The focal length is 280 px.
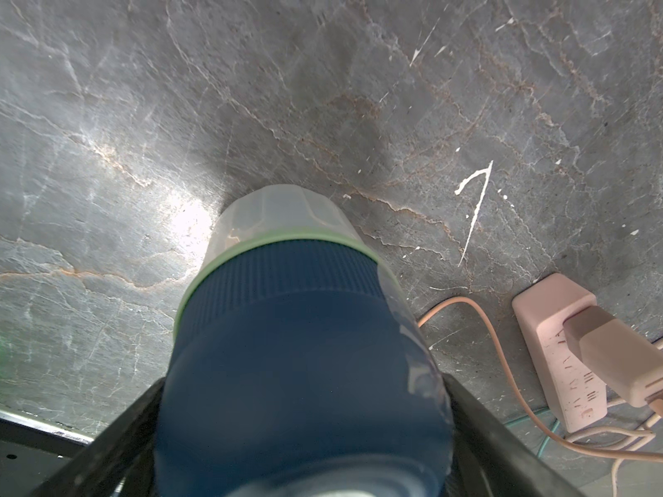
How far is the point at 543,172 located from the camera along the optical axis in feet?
0.597

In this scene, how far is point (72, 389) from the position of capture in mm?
175

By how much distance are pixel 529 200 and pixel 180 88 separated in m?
0.208

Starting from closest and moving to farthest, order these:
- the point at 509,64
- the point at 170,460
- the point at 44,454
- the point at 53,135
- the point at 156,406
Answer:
the point at 170,460, the point at 156,406, the point at 53,135, the point at 509,64, the point at 44,454

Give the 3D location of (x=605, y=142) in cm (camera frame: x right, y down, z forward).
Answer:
(16.3, -6.0, 18.2)

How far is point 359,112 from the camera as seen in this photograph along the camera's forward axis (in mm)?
134

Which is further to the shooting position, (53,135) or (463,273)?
(463,273)

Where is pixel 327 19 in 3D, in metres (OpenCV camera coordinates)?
(-0.002, -0.089, 0.112)

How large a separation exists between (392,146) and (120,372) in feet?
0.719

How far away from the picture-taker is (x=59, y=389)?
17.2 centimetres

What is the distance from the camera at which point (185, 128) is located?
0.117 metres

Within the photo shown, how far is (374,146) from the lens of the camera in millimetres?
145

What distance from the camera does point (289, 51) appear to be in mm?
114

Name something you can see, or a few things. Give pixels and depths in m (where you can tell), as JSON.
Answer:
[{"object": "table", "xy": [80, 172], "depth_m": 0.115}, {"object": "pink power strip", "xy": [554, 344], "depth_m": 0.235}, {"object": "clear cup", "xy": [274, 214]}]

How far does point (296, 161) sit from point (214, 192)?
0.044 metres

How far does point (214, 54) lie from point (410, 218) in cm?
13.0

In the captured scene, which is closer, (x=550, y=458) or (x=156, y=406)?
(x=156, y=406)

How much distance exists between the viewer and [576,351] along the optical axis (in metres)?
0.226
